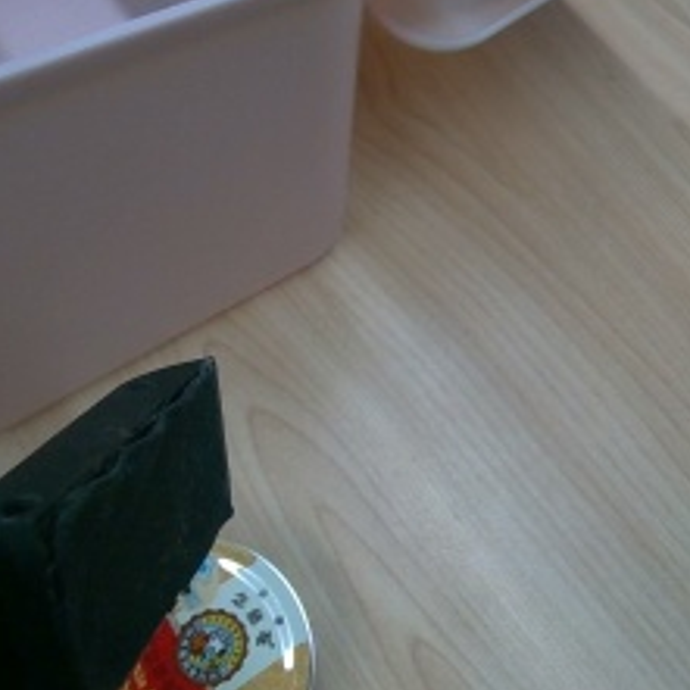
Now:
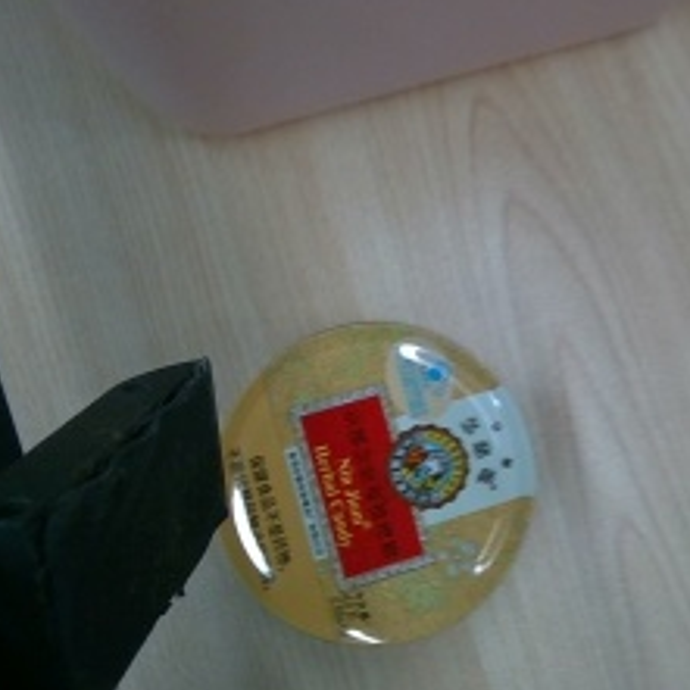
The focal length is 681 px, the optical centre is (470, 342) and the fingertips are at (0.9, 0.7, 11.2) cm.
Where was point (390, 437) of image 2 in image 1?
[173, 632]
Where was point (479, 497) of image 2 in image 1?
[262, 658]
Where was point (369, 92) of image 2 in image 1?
[117, 360]
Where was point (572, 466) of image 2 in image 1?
[356, 605]
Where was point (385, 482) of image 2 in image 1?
[177, 673]
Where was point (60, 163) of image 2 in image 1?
out of view
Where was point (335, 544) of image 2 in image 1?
out of view
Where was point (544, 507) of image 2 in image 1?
[332, 647]
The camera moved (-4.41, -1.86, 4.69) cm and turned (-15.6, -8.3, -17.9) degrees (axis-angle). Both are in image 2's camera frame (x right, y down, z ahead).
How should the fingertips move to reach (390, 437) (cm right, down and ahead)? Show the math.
Same point in image 1: (173, 632)
Lens distortion: small
Corrected for the turn = (173, 632) rotated by (15.6, 8.3, 17.9) degrees = (257, 347)
Parallax in x = 257 - 390 = -133 px
Pixels from centre = 257 - 470 = -213 px
Depth = (focal length * move right - pixels from centre * move ahead) / parallax = (681 * (-4.41) - (-213) * 4.69) / (-133) = (-3003.21 - (-998.97)) / (-133) = -2004.24 / (-133) = 15.1 cm
Right of the camera = (x - centre x) * depth / focal length = (390 - 470) * 15.1 / 681 = -1.8 cm
Down from the camera = (y - centre y) * depth / focal length = (437 - 342) * 15.1 / 681 = 2.1 cm
Offset = (right, down, depth) - fingertips = (-1.8, 2.1, 15.1) - (0.9, 0.7, 11.2) = (-2.7, 1.4, 3.9) cm
If I closed now, would that point be between the fingertips? no
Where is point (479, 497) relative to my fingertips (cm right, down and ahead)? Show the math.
Same point in image 1: (262, 658)
Lens distortion: small
Corrected for the turn = (262, 658) rotated by (15.6, 8.3, 17.9) degrees = (325, 394)
Parallax in x = 325 - 479 = -154 px
Pixels from centre = 325 - 470 = -145 px
Depth = (focal length * move right - pixels from centre * move ahead) / parallax = (681 * (-4.41) - (-145) * 4.69) / (-154) = (-3003.21 - (-680.05)) / (-154) = -2323.16 / (-154) = 15.1 cm
Right of the camera = (x - centre x) * depth / focal length = (479 - 470) * 15.1 / 681 = 0.2 cm
Down from the camera = (y - centre y) * depth / focal length = (497 - 342) * 15.1 / 681 = 3.4 cm
Offset = (right, down, depth) - fingertips = (0.2, 3.4, 15.1) - (0.9, 0.7, 11.2) = (-0.7, 2.7, 3.9) cm
If I closed now, would that point be between the fingertips? no
